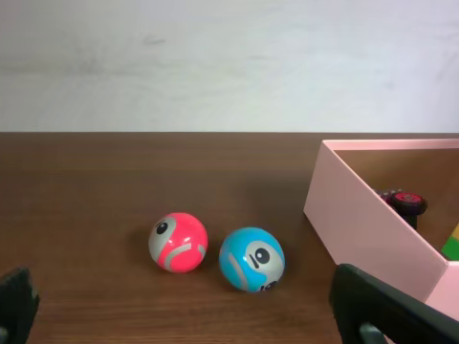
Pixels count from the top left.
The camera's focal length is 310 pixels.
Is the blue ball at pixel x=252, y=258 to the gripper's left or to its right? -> Easy: right.
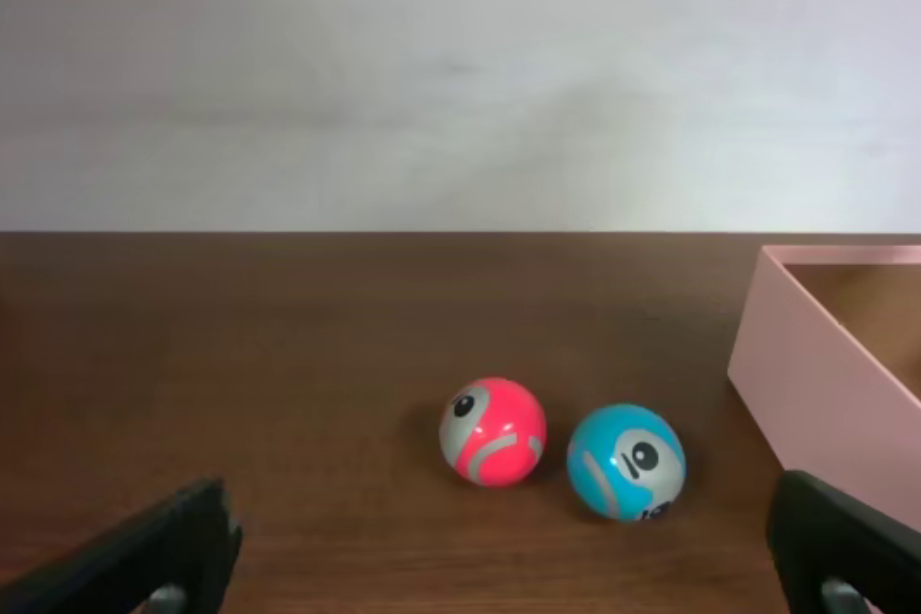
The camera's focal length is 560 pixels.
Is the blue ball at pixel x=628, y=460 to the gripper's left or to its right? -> Easy: right.
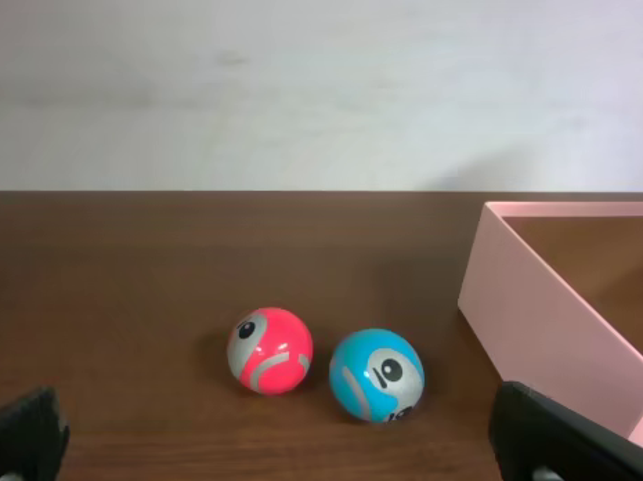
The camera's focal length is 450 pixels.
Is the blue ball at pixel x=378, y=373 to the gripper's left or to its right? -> Easy: right.
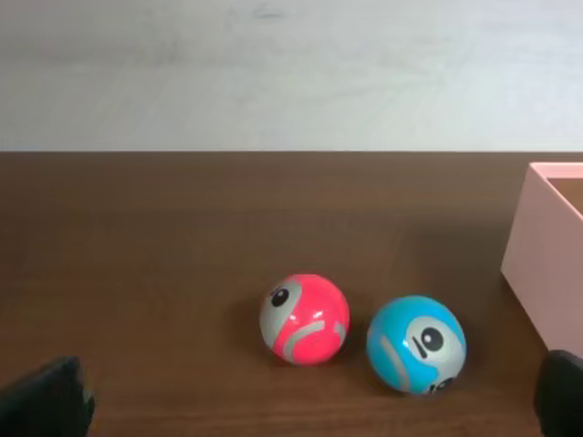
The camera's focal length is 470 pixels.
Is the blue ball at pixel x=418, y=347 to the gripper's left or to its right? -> Easy: right.
